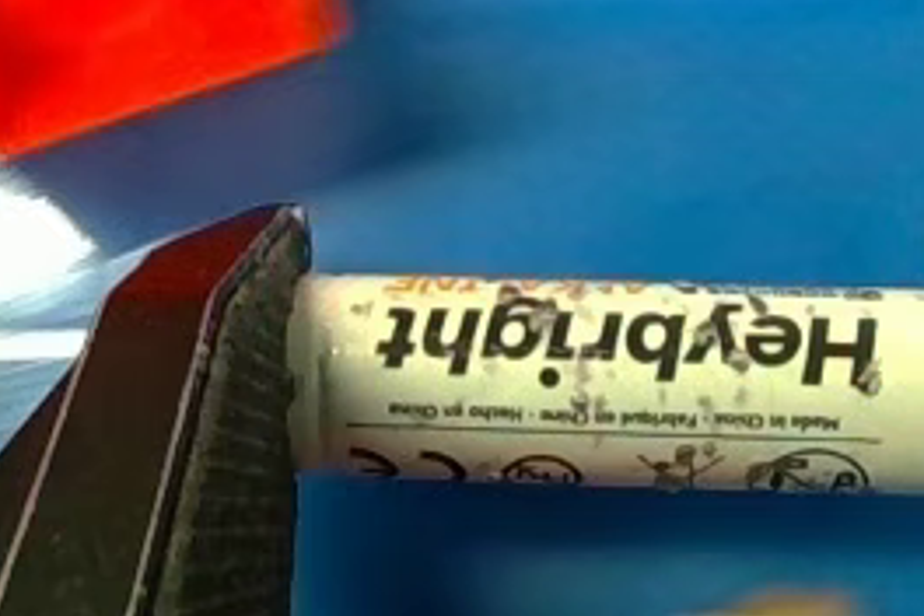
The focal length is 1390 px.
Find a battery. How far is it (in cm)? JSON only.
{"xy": [449, 379], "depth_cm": 9.3}
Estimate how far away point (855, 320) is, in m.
0.093
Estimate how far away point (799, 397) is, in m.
0.092
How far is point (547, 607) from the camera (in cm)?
10.5
